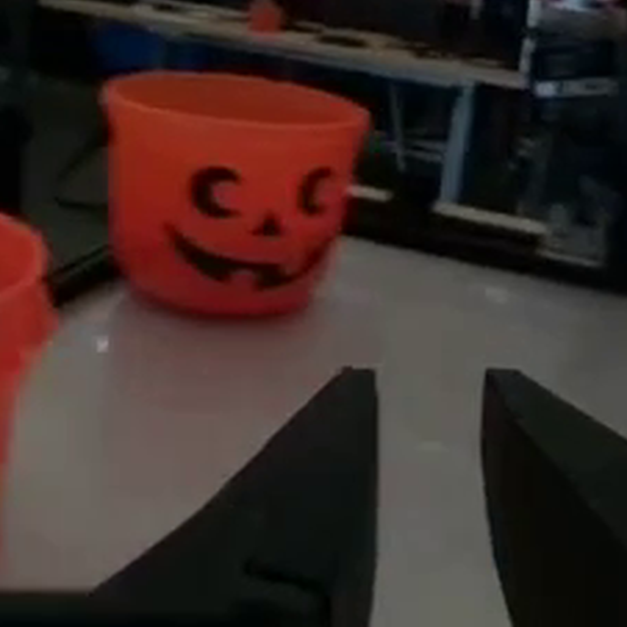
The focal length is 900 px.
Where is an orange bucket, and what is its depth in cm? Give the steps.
Location: (231, 159)
Edges: (112, 194), (345, 194)
Span in the image = 345 - 112 = 233 px
Real span ≈ 14.7 cm
Distance = focal length * real span / span in the image = 900 * 14.7 / 233 = 56.8 cm
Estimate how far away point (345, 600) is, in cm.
6.7
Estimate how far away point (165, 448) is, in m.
0.436
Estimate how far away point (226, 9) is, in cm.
358.2
